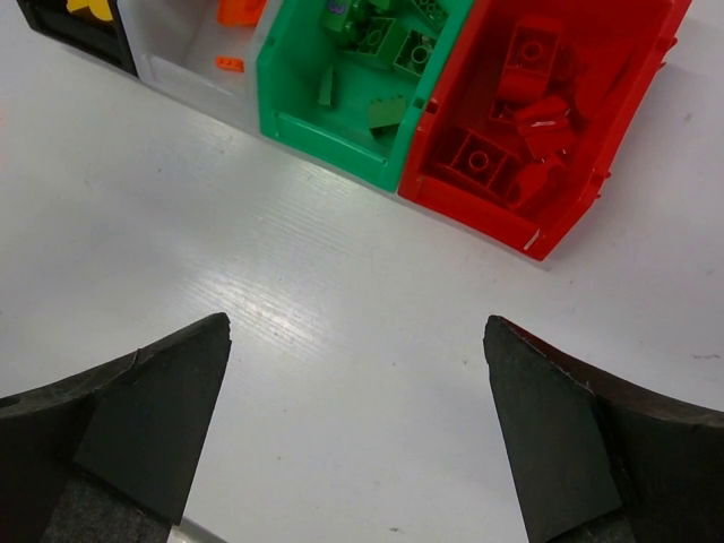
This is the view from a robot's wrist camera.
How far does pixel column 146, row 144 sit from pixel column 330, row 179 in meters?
0.180 meters
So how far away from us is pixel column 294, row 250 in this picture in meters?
0.387 meters
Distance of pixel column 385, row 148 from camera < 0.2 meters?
No
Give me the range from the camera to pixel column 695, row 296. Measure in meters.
0.336 meters
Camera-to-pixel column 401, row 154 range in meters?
0.311 meters
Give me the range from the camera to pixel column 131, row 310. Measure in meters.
0.414 meters
